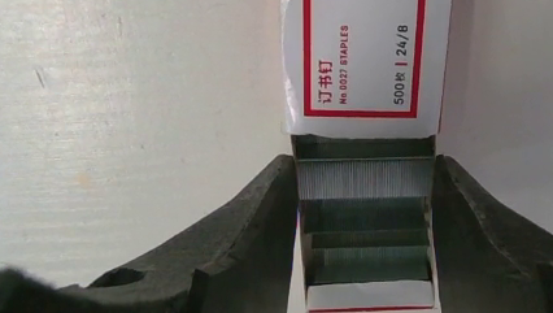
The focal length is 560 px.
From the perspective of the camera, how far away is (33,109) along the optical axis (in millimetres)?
158

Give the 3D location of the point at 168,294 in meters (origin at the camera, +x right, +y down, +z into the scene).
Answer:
(-0.012, 0.016, 0.069)

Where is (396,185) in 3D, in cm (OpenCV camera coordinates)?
(3.1, 0.7, 14.2)

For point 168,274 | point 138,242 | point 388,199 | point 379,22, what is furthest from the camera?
point 138,242

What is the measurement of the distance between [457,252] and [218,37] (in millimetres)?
79

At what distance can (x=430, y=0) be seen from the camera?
117mm

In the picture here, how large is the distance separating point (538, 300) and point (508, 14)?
0.093m

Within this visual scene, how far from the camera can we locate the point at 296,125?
5.35 inches

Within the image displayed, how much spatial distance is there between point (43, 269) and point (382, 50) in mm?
127

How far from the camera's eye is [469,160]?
15.2 cm

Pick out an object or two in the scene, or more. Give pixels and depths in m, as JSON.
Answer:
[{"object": "staple box", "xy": [368, 50], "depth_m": 0.124}]

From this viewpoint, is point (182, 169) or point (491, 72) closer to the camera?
point (491, 72)

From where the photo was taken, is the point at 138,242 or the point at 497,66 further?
the point at 138,242

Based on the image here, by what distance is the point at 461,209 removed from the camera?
0.330ft

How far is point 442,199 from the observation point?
0.117 meters

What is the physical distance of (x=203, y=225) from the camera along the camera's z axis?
10.0cm

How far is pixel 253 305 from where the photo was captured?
0.088 meters

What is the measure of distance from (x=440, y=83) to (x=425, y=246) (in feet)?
0.158
